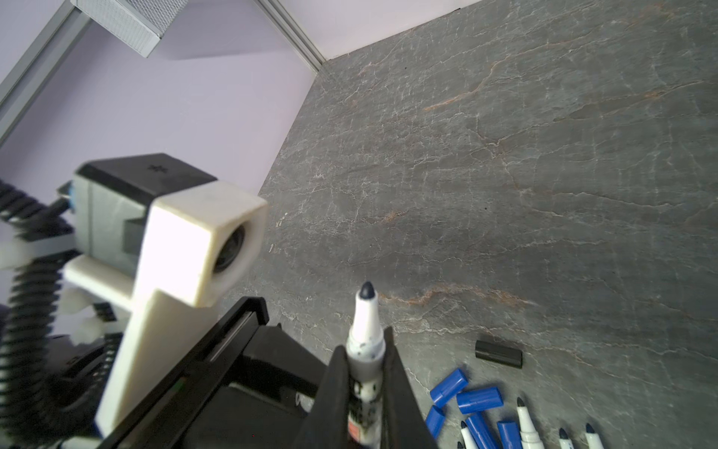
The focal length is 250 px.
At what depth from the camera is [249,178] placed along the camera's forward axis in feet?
2.066

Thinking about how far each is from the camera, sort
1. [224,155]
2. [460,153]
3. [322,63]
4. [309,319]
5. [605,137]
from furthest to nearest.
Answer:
[322,63] → [224,155] → [309,319] → [460,153] → [605,137]

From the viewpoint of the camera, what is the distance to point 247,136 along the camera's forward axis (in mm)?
615

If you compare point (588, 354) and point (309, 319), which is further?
point (309, 319)

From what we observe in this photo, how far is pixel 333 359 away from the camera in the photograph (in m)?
0.083

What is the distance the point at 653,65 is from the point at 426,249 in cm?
25.8

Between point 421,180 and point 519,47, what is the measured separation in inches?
7.86

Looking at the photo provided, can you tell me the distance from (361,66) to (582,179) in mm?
477

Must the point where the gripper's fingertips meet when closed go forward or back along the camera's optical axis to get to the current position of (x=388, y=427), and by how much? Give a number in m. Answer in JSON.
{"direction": "back", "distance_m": 0.036}

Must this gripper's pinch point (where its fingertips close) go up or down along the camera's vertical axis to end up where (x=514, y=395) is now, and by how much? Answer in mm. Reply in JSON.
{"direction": "down", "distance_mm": 83}

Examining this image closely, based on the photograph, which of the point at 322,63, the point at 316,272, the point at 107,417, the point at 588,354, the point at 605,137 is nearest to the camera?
the point at 107,417

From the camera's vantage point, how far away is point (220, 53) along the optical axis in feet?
1.835

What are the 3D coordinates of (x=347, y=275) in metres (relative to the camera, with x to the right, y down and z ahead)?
(-0.021, 0.077, 0.349)

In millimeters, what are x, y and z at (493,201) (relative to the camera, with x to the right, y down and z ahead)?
(138, -15, 268)

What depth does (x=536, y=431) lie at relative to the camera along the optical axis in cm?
17.9

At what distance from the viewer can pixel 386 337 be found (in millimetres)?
90

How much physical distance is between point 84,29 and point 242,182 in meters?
0.338

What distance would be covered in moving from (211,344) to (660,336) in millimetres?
274

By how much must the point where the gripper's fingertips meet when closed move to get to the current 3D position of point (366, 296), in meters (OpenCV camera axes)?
(0.002, -0.027, -0.016)

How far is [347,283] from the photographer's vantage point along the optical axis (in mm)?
344

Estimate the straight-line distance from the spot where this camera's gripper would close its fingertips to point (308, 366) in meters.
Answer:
0.036

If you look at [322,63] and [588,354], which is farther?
[322,63]

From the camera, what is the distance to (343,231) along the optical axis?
0.388 metres

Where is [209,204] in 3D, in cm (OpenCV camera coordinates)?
(-4.8, -0.3, 7.8)

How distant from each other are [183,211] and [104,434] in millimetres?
81

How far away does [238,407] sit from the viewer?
0.305ft

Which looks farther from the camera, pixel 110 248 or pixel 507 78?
pixel 507 78
